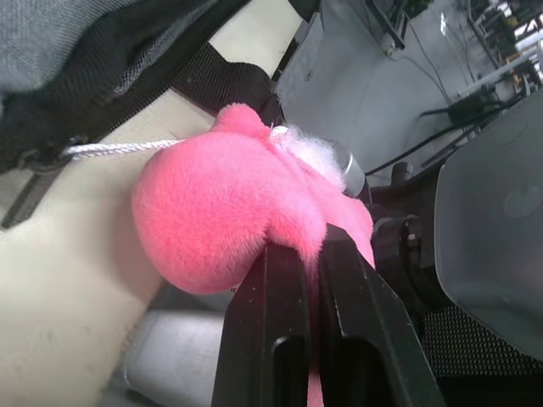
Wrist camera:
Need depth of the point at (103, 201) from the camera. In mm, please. 92 mm
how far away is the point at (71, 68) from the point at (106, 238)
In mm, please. 52 mm
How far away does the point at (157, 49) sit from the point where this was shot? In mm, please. 126 mm
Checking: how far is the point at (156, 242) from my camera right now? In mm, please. 80 mm
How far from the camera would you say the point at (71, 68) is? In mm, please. 97 mm
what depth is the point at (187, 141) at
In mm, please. 85 mm
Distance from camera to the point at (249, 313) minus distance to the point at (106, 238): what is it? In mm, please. -27 mm
